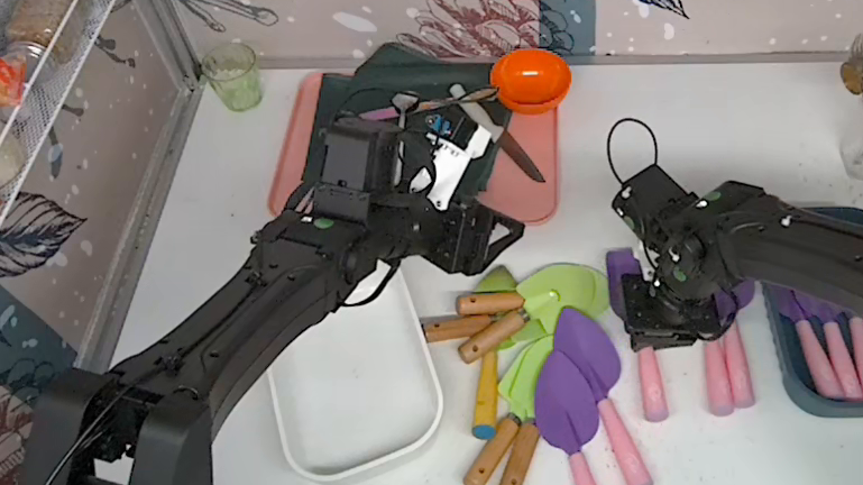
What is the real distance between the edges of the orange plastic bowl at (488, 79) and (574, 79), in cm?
11.9
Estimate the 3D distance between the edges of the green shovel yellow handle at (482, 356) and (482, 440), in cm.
9.2
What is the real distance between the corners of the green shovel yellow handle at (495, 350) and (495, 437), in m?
0.095
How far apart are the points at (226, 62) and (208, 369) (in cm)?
76.5
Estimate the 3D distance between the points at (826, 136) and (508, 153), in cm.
44.6
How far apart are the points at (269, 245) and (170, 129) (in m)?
0.694
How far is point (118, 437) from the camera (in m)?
0.478
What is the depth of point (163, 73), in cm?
123.9
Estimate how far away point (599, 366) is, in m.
0.918
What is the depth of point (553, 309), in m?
0.946
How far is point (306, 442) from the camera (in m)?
0.869
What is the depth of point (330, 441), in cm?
86.6
